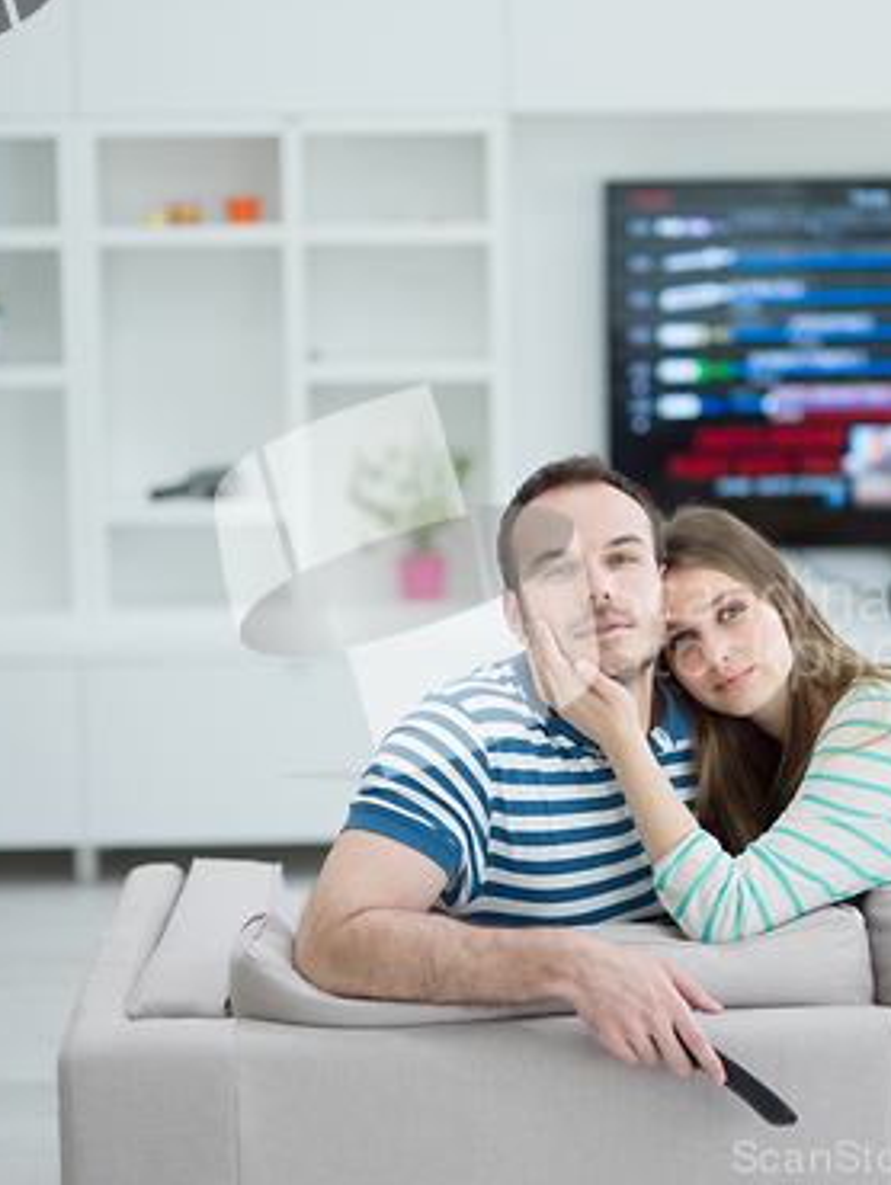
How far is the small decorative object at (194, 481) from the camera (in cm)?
376.2
